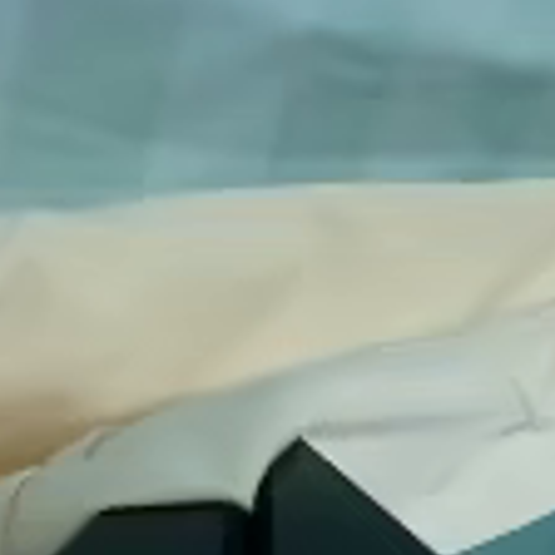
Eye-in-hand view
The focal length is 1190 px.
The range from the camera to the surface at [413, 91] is 31.8 centimeters.
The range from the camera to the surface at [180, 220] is 27.3 centimeters.
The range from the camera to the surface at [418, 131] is 32.7 centimeters.
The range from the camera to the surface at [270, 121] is 28.1 centimeters.
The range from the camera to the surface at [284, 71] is 27.6 centimeters.
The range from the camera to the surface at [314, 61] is 28.3 centimeters.
